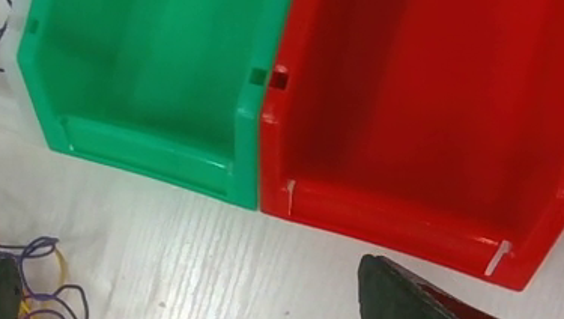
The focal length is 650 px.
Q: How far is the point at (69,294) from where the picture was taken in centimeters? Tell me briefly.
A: Depth: 36.3cm.
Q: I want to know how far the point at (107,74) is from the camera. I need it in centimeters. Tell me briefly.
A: Somewhere near 35.5cm.
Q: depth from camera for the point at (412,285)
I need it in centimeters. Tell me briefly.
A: About 12.2cm from the camera.
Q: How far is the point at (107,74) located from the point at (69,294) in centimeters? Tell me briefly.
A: Best guess: 12.9cm.
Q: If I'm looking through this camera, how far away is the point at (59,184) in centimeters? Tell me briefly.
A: About 37.0cm.
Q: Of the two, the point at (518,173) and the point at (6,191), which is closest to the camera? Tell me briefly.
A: The point at (518,173), it seems.
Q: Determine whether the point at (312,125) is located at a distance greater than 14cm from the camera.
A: yes
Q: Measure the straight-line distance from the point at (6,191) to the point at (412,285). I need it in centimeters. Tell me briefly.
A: roughly 31.9cm
